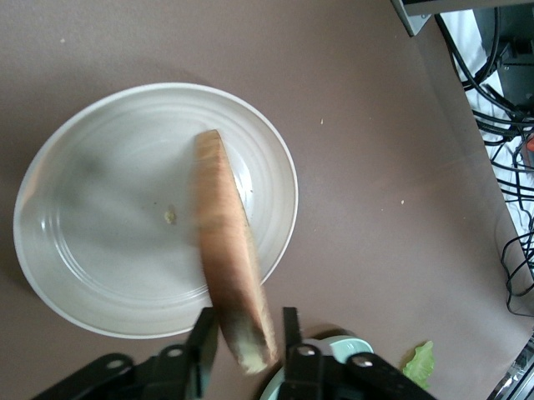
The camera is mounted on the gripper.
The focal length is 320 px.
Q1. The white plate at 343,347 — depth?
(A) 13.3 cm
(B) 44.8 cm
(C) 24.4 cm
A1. (B)

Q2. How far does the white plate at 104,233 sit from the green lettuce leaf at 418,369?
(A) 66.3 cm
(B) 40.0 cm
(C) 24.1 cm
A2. (A)

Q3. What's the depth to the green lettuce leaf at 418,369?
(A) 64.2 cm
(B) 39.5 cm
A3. (A)

